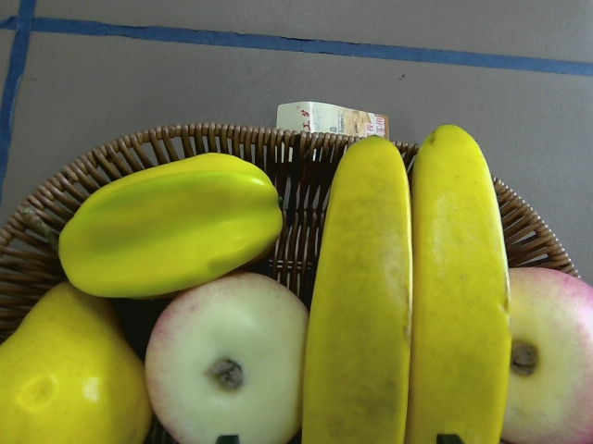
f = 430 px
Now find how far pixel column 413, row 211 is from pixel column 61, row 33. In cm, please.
24.7cm.
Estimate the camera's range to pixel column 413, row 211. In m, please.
0.165m.
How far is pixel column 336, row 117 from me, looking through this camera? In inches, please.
10.6in.
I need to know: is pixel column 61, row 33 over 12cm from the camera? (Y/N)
Y.
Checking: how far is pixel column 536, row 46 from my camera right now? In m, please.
0.302m.
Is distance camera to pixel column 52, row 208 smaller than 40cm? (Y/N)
Y.
